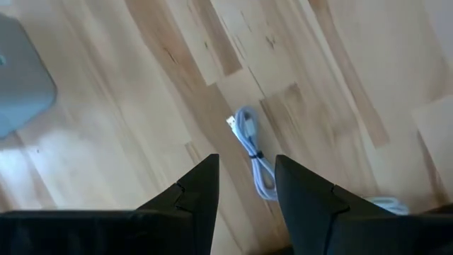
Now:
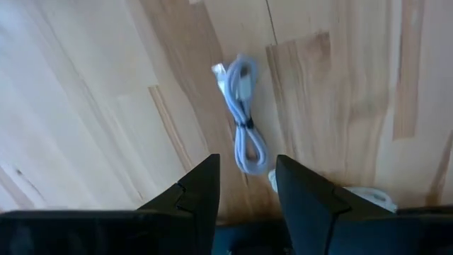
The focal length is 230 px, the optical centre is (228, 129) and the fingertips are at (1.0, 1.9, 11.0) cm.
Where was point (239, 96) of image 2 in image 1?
[248, 134]
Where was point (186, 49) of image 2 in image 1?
[208, 113]
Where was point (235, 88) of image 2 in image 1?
[243, 128]
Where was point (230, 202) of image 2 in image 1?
[260, 236]
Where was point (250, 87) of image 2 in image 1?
[253, 126]
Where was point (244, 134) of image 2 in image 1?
[258, 164]
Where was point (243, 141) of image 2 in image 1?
[258, 171]
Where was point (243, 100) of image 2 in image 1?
[251, 136]
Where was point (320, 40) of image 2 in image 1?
[292, 89]
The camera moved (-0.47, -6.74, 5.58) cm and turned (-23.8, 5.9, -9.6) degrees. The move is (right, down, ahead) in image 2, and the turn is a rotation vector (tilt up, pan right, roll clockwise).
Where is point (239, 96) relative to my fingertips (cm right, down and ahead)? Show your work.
Same point in image 1: (248, 134)
Lens distortion: small
With the camera's turn undone = (248, 134) rotated by (23.8, -5.9, 9.6) degrees = (232, 36)
Shift in y = 36 - 96 = -60 px
Pixels from centre = 36 - 129 = -93 px
Depth = (focal length * move down - pixels from centre * move ahead) / shift = (230 * (-6.74) - (-93) * 5.58) / (-60) = (-1550.2 - (-518.94)) / (-60) = -1031.26 / (-60) = 17.2 cm
Right of the camera = (x - centre x) * depth / focal length = (239 - 228) * 17.2 / 230 = 0.8 cm
Down from the camera = (y - centre y) * depth / focal length = (96 - 129) * 17.2 / 230 = -2.5 cm
From the fingertips = (right, down, depth) - fingertips = (0.8, -2.5, 17.2) - (1.0, 1.9, 11.0) = (-0.2, -4.4, 6.2) cm
Would the fingertips close on that exact spot? no
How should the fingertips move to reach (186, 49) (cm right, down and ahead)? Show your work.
Same point in image 1: (208, 113)
Lens distortion: small
With the camera's turn undone = (208, 113) rotated by (23.8, -5.9, 9.6) degrees = (192, 1)
Shift in y = 1 - 49 = -48 px
Pixels from centre = 1 - 129 = -128 px
Depth = (focal length * move down - pixels from centre * move ahead) / shift = (230 * (-6.74) - (-128) * 5.58) / (-48) = (-1550.2 - (-714.24)) / (-48) = -835.96 / (-48) = 17.4 cm
Right of the camera = (x - centre x) * depth / focal length = (186 - 228) * 17.4 / 230 = -3.2 cm
Down from the camera = (y - centre y) * depth / focal length = (49 - 129) * 17.4 / 230 = -6.1 cm
From the fingertips = (right, down, depth) - fingertips = (-3.2, -6.1, 17.4) - (1.0, 1.9, 11.0) = (-4.2, -8.0, 6.4) cm
Would the fingertips close on that exact spot? no
